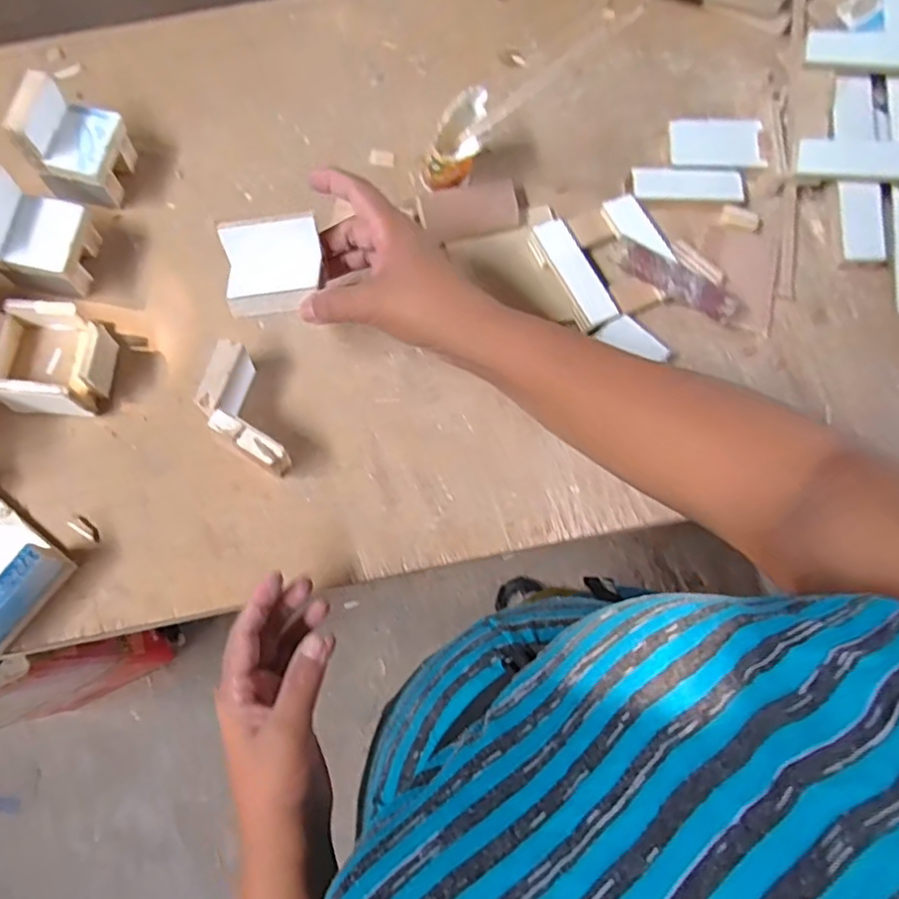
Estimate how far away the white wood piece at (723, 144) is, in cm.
52.1
